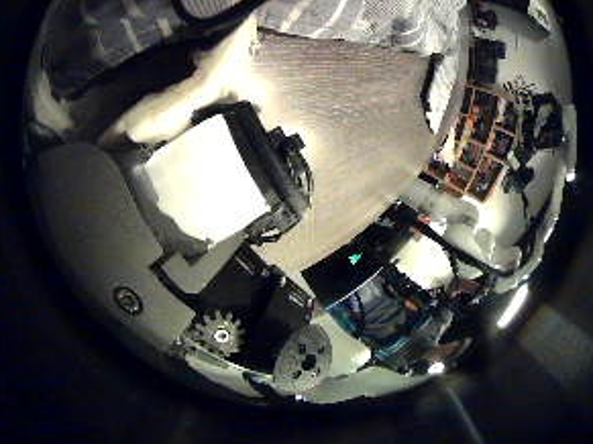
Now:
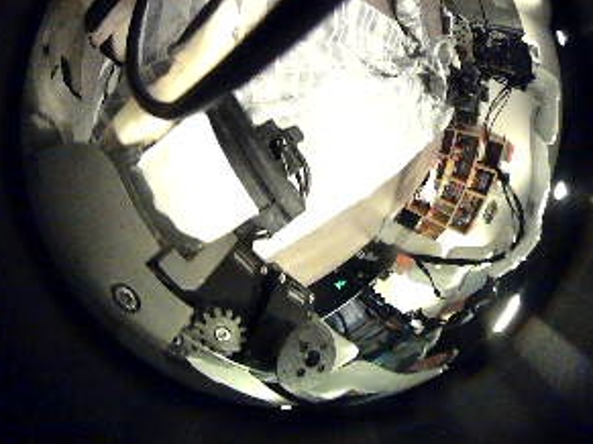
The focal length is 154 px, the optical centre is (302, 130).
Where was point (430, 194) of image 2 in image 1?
[449, 156]
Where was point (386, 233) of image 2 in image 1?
[411, 192]
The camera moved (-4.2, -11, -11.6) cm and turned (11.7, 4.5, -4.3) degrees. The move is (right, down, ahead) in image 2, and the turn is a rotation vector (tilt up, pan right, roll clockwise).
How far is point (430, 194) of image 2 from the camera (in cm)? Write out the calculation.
Same point in image 1: (449, 156)
Lens distortion: too large to triangulate
Estimated depth: about 131.9 cm
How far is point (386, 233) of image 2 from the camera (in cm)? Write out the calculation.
Same point in image 1: (411, 192)
Lens distortion: too large to triangulate
Estimated depth: about 46.7 cm
